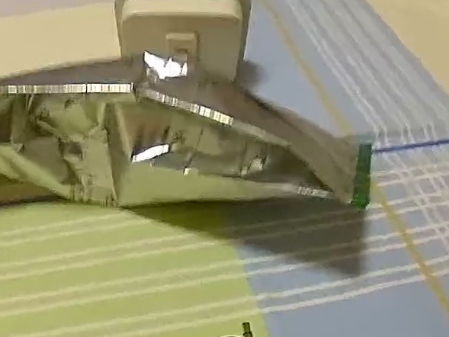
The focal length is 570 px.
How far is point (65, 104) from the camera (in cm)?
19.0
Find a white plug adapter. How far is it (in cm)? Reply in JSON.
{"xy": [182, 12], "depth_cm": 23.5}
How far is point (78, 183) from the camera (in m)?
0.218
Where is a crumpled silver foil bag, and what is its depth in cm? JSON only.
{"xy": [133, 152], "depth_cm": 20.1}
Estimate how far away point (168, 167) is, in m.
0.197
